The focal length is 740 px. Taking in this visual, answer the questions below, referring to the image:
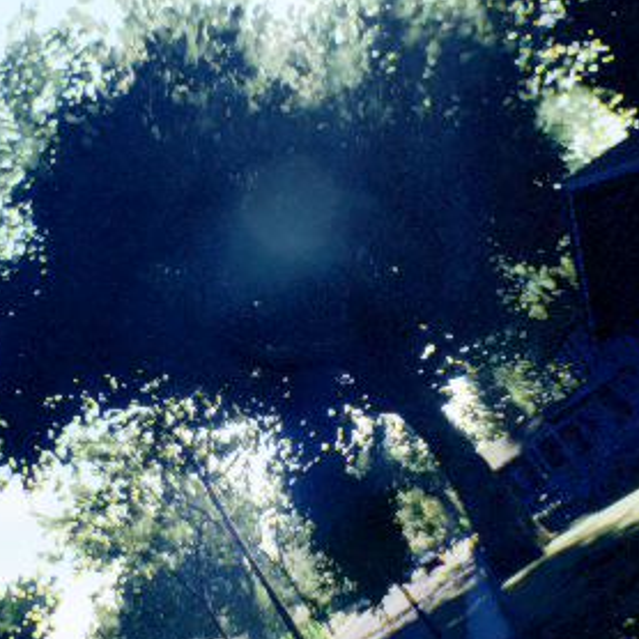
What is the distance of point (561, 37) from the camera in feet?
74.4

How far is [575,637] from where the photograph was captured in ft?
46.4

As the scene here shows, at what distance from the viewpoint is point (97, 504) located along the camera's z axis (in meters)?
48.7

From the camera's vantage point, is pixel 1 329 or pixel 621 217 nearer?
pixel 621 217

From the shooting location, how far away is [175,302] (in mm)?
25108

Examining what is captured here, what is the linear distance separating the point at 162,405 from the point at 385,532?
12.5m

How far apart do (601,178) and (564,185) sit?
1.21m

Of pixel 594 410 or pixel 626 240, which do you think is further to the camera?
pixel 594 410

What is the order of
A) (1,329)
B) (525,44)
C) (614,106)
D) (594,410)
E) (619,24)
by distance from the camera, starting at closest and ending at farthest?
1. (619,24)
2. (614,106)
3. (525,44)
4. (1,329)
5. (594,410)

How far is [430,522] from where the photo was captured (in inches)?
3056

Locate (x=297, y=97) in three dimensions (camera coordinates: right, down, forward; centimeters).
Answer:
(-85, -753, 2558)

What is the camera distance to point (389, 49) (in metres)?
24.3

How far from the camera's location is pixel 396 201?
28.7 m

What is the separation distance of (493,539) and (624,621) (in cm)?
1946

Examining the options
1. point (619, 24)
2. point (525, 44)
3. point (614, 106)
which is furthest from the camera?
point (525, 44)

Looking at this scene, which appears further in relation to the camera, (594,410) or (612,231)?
(594,410)

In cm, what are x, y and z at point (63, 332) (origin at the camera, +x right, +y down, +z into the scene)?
(-1168, 60, 3243)

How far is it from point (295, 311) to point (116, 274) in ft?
32.5

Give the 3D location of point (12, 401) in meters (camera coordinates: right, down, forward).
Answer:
(-13.06, 3.47, 30.00)

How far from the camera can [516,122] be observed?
24.5 m

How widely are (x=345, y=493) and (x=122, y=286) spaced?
36.1ft

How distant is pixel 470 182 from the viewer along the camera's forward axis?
30.1 metres

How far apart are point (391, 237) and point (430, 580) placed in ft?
123
